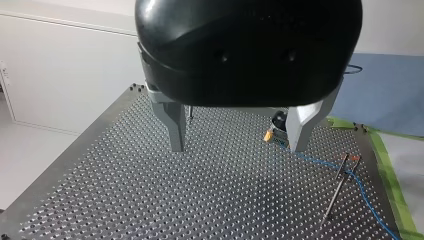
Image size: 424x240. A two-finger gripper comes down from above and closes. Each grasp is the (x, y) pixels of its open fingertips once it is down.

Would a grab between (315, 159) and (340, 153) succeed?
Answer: No

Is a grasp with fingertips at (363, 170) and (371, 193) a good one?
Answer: No

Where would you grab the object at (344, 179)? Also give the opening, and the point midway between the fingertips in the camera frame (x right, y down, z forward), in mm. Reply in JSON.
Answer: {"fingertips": [[345, 168], [360, 174]], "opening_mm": 29, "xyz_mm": [275, 83, 610]}

